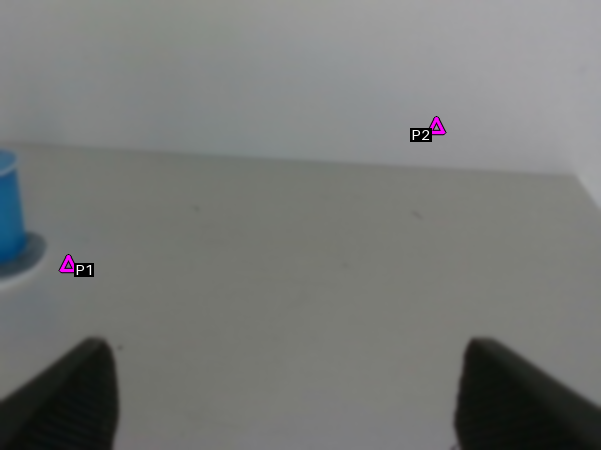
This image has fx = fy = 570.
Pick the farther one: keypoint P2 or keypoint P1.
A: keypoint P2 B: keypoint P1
A
